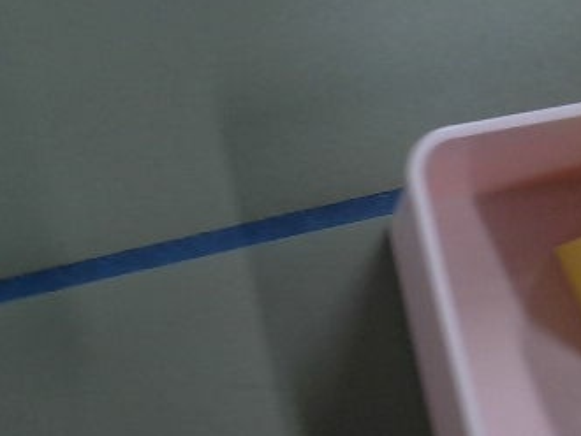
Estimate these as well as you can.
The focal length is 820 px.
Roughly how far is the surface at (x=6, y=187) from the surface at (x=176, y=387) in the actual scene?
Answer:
11.9 cm
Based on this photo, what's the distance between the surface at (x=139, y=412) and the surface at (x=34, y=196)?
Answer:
10.8 cm
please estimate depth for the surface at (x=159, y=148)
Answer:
37.0 cm
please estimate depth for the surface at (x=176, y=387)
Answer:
35.7 cm
